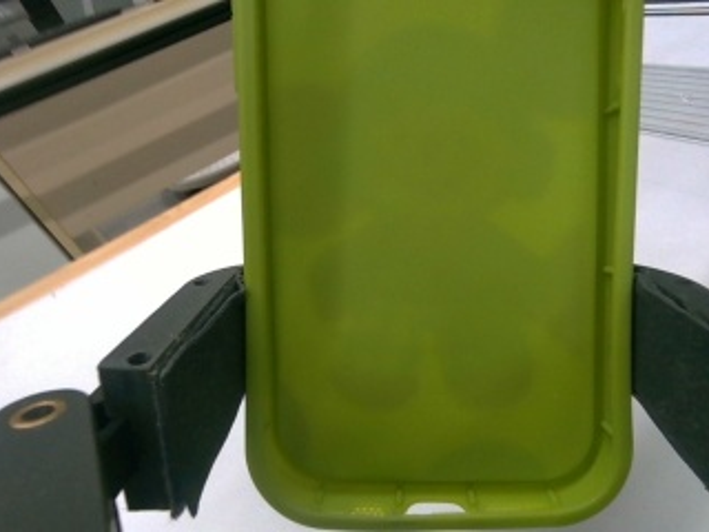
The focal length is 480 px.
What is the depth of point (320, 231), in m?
0.094
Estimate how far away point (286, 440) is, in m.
0.091
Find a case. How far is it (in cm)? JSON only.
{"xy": [437, 256], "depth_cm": 9.3}
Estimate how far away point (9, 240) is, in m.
1.194
